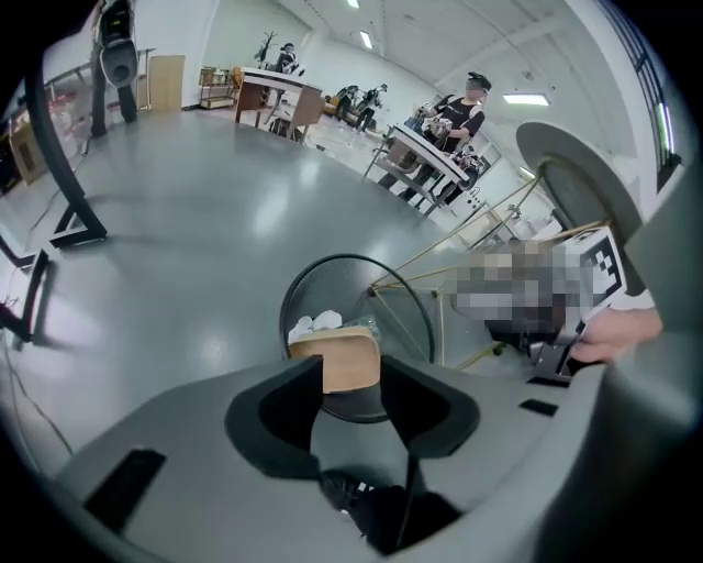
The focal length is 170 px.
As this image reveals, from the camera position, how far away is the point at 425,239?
108.9 centimetres

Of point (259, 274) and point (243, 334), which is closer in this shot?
point (243, 334)

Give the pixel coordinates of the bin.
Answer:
[352, 258]

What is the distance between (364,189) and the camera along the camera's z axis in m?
1.068

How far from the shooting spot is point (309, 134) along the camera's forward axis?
87.70 inches

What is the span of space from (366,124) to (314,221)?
624.7 centimetres

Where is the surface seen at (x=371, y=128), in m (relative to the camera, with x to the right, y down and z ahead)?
(0.657, -5.172, 4.510)

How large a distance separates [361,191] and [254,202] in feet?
2.307

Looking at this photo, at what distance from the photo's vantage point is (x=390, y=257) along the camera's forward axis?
778 mm

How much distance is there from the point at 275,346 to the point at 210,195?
0.657 metres

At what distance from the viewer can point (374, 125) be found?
14.747 ft

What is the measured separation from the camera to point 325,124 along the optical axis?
10.187 ft

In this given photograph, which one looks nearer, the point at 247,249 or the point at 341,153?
the point at 247,249

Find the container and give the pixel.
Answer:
(335, 357)

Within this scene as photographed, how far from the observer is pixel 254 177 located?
0.668m

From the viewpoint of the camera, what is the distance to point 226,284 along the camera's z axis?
40.2cm

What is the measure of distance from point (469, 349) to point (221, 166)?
1571 millimetres

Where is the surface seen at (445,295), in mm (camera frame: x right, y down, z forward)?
(507, 92, 835)

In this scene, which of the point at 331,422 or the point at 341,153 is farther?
the point at 341,153
